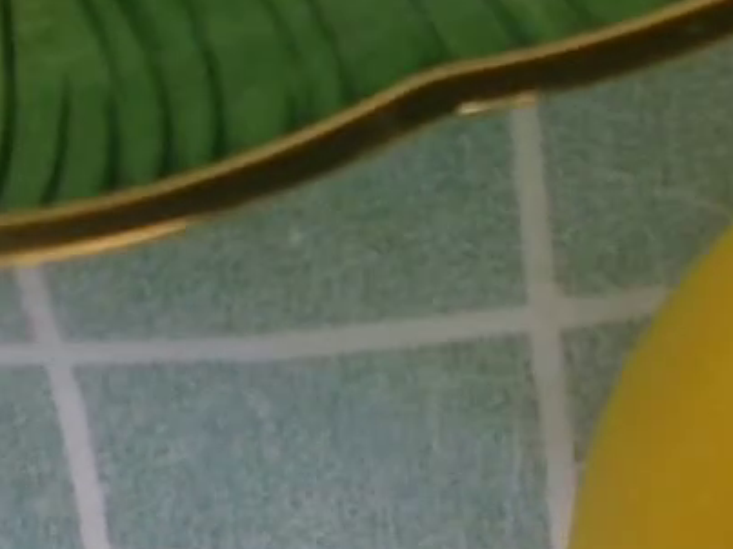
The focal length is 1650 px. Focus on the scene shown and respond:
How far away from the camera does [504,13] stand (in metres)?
0.13

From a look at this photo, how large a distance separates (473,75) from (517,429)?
4.8 cm

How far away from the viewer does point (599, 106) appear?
0.16 meters

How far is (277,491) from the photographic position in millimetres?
167

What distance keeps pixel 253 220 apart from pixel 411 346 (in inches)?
0.77

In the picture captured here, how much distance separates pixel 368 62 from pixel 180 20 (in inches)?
0.73

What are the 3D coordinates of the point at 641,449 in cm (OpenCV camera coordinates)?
(2.0, 1.3, 11.7)

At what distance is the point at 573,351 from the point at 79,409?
0.164 feet

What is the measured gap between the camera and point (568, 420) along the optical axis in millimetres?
163

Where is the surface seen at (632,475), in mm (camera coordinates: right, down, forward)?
(19, 14, 117)

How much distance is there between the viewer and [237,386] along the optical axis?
0.541 feet

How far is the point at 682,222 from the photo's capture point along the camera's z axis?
0.518ft

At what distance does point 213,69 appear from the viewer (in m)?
0.14

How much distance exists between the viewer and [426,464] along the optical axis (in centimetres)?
16.5

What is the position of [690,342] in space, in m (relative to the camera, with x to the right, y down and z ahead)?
(0.023, 0.005, 0.117)

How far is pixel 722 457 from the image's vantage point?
109mm

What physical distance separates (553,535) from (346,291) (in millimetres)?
33

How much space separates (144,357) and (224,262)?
0.042 ft
